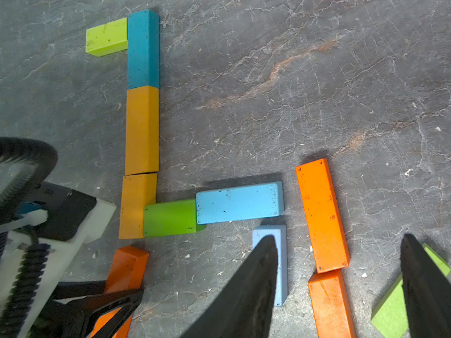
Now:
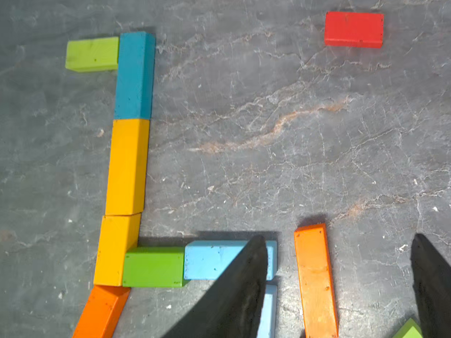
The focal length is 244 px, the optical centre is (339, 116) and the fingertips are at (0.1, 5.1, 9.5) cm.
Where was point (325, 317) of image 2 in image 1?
[333, 246]
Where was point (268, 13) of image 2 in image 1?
out of view
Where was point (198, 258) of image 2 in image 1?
[208, 202]
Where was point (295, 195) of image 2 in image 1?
[295, 136]
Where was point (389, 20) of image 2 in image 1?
out of view
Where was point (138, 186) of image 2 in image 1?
[152, 146]
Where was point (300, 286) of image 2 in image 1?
[307, 220]
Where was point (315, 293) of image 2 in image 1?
[321, 223]
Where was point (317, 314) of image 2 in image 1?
[325, 243]
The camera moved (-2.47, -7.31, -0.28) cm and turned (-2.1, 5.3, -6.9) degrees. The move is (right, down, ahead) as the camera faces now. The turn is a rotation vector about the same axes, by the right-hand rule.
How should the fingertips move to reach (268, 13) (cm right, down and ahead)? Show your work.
Match in image 1: out of view, so can't triangulate
Depth by eye: about 27.8 cm
Right of the camera: about -8.2 cm
Down from the camera: about -10.9 cm
Offset = (right, down, depth) - fingertips = (-8.2, -10.9, 27.8) - (0.1, 5.1, 9.5) = (-8.3, -16.0, 18.3) cm
Between the fingers? no
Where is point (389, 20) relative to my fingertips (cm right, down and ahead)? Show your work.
Match in image 1: out of view, so can't triangulate
Depth by eye: about 26.7 cm
Right of the camera: about 5.5 cm
Down from the camera: about -9.7 cm
Offset = (right, down, depth) - fingertips = (5.5, -9.7, 26.7) - (0.1, 5.1, 9.5) = (5.4, -14.8, 17.2) cm
Between the fingers? no
